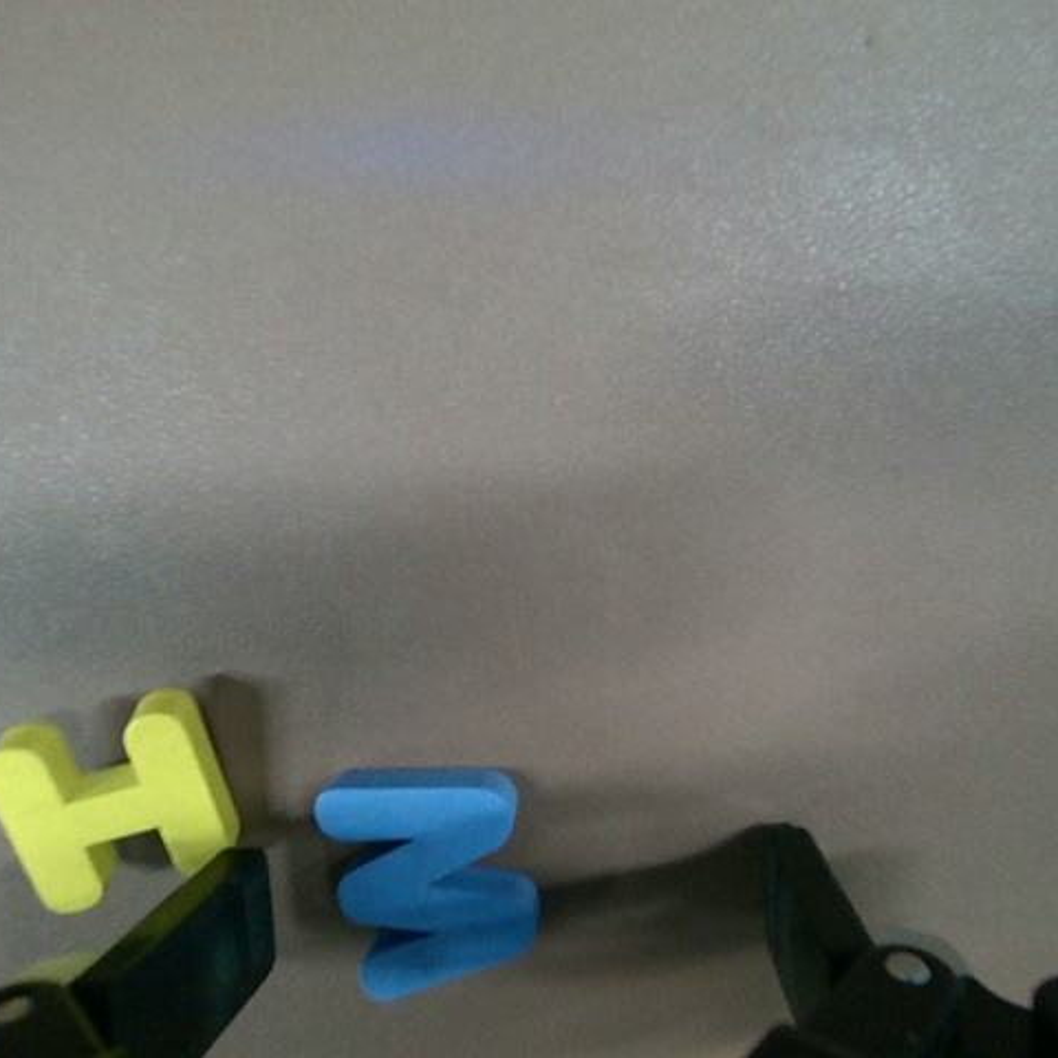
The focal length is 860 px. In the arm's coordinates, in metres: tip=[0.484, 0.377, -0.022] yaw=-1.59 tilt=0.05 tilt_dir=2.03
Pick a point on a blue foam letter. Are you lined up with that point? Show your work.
Blue foam letter: at (448, 915)
Going straight down, the gripper lands at: (517, 842)
Error right in the picture ≈ -0.010 m
Error up in the picture ≈ -0.003 m
Picture right, in the arm's axes = (cos(yaw), sin(yaw)) = (cos(-1.59), sin(-1.59)) = (-0.019, -1.000)
Picture up, in the arm's axes = (-sin(yaw), cos(yaw)) = (1.000, -0.019)
Move = error right × picture right + error up × picture up = -0.010 × (-0.019, -1.000) + (-0.003) × (1.000, -0.019) = (-0.003, 0.010) m
Goal = tip + move = (0.484, 0.377) + (-0.003, 0.010) = (0.481, 0.387) m
Distance to move = √((-0.003)² + 0.010²) = 0.010 m
Lined up (within 0.02 m)? 0.010 < 0.02, so yes
